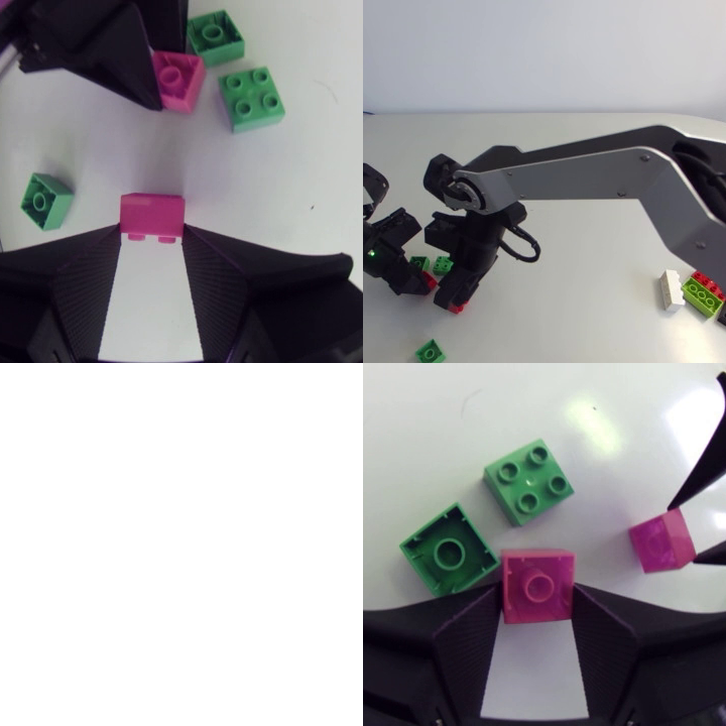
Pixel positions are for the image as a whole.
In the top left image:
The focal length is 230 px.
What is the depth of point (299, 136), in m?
0.120
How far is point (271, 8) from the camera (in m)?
0.129
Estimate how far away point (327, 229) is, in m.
0.109
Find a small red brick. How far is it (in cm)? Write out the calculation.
Pixel: (151, 211)
Edge pixels: (120, 216), (184, 219)
Size in pixels = √((184 - 120)² + (219 - 216)²) = 64 px
Actual size ≈ 3.0 cm
Distance = focal length × actual size / size in pixels = 230 × 3.0 / 64 = 10.8 cm
